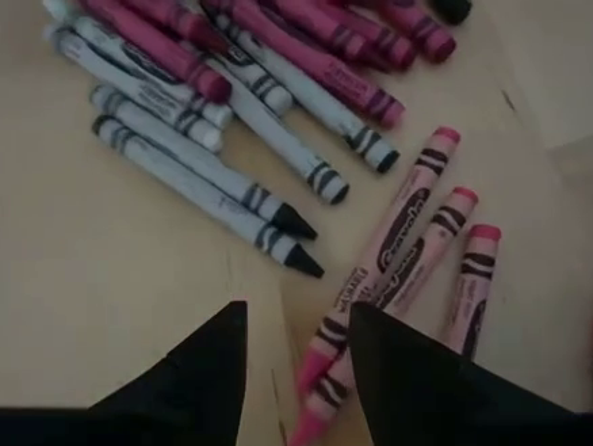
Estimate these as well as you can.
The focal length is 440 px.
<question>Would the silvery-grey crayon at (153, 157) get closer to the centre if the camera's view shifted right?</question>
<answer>no</answer>
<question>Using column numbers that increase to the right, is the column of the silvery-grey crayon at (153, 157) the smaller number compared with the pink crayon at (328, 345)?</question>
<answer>yes</answer>
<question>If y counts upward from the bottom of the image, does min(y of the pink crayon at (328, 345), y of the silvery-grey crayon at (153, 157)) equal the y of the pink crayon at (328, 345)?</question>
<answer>yes</answer>
